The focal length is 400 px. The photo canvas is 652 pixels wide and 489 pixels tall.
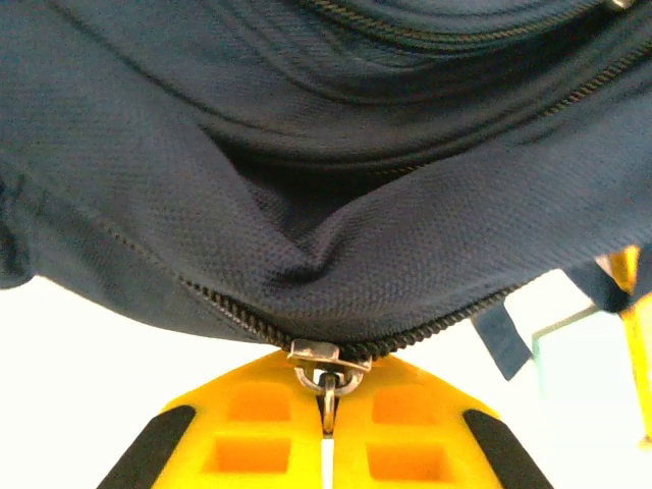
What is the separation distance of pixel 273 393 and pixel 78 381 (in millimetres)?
124

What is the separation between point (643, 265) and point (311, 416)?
0.312m

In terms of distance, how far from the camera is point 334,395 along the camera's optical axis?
6.7 cm

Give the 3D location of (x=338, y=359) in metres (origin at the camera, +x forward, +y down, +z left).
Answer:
(0.069, 0.020, -0.003)

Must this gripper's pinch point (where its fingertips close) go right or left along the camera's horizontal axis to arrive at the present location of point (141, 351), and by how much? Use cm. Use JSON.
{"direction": "left", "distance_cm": 7.7}

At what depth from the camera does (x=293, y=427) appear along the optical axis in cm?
6.0

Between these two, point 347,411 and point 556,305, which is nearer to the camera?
point 347,411

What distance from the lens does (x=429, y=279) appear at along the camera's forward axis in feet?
0.231

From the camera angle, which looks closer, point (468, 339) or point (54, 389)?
point (54, 389)

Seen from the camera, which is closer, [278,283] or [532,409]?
[278,283]

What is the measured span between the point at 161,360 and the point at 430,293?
137 millimetres

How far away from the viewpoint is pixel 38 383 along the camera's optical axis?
5.91 inches

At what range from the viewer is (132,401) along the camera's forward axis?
0.162m

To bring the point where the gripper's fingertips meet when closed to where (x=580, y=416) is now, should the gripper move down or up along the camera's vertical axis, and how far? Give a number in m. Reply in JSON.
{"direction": "down", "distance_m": 0.086}

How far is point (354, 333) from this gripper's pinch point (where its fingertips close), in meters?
0.026

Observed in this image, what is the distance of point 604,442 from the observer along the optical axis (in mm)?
273

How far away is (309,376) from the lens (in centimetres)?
6.9

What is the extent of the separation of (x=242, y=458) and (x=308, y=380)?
1.6 centimetres

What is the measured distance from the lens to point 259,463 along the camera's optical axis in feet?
0.202

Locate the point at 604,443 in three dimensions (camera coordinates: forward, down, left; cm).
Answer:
(27.3, 13.9, -19.5)

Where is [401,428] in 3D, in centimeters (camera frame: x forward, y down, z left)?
(6.0, 2.8, -1.2)

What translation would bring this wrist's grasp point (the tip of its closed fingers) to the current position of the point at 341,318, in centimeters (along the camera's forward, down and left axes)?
(-2.4, -1.6, -0.2)

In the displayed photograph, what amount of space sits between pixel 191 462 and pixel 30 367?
0.136 meters

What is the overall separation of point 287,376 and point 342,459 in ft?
0.078

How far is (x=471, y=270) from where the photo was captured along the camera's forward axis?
0.071 metres

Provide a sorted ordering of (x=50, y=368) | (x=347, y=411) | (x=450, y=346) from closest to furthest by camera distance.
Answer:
(x=347, y=411) → (x=50, y=368) → (x=450, y=346)

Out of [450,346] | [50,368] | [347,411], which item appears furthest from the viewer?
[450,346]
